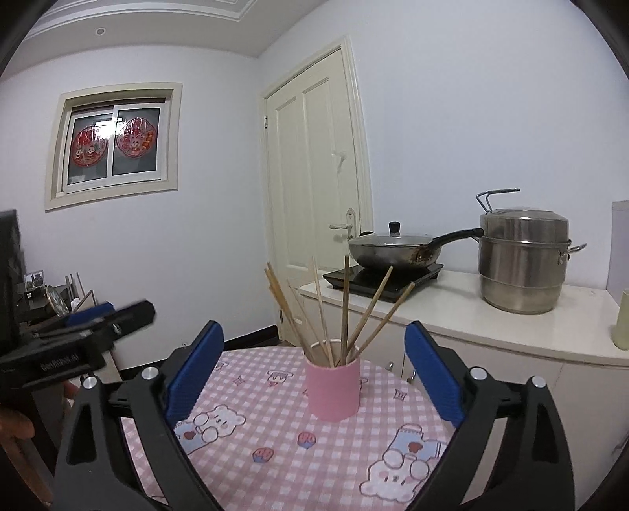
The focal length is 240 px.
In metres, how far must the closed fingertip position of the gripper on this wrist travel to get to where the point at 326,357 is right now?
0.256

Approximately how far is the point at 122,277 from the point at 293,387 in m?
1.458

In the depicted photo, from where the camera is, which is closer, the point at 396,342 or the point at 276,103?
the point at 396,342

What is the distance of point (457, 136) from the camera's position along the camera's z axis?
2.379ft

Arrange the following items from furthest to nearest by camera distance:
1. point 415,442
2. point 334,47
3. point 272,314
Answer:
point 272,314
point 334,47
point 415,442

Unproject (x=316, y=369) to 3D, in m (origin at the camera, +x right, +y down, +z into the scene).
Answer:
(0.004, 0.148, 0.294)

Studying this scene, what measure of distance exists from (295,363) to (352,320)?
8.41 inches

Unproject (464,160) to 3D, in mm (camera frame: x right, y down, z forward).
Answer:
(564, -356, 728)

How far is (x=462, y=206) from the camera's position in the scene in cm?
77.8

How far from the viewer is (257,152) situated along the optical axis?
175.0 centimetres

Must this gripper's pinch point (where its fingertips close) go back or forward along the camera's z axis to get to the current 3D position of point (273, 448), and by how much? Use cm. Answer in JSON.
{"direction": "forward", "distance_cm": 12.5}

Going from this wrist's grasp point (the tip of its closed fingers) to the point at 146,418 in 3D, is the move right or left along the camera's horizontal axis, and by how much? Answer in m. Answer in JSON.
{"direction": "left", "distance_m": 0.052}

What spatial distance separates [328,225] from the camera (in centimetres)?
135.0

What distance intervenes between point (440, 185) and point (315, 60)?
43.90 inches

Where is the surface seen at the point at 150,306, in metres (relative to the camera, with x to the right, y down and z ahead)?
(-0.112, 0.034, 0.138)

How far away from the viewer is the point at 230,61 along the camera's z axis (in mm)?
1475

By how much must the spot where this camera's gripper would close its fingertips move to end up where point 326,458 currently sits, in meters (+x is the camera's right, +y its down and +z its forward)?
(0.016, 0.225, 0.105)

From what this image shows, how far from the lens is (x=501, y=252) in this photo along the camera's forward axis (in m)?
0.439

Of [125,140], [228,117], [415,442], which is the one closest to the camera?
[415,442]

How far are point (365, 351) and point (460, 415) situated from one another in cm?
58.6

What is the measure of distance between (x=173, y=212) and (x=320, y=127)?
42.69 inches

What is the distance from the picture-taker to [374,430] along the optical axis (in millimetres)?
275

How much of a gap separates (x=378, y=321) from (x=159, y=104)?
6.478 feet

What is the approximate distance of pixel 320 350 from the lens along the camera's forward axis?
1.167 feet

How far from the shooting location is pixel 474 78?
58.6 centimetres

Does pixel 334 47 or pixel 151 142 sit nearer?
pixel 334 47

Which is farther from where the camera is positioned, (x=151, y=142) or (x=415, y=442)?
(x=151, y=142)
